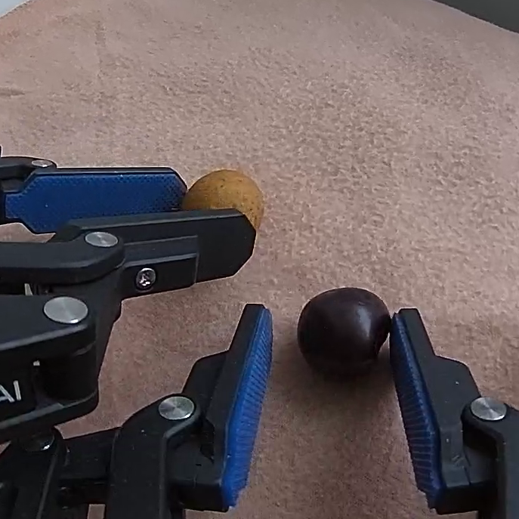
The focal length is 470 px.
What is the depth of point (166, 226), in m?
0.11
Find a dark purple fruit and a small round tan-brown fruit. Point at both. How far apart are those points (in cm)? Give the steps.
Dark purple fruit: pixel (341, 324), depth ≈ 11.2 cm
Small round tan-brown fruit: pixel (223, 187), depth ≈ 13.7 cm
Offset across the image ≈ 4.9 cm
Depth offset = 13.7 - 11.2 = 2.5 cm
Total distance = sqrt(offset across the image^2 + depth offset^2) = sqrt(4.9^2 + 2.5^2) = 5.5 cm
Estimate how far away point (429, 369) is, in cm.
9.2
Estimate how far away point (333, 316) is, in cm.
11.3
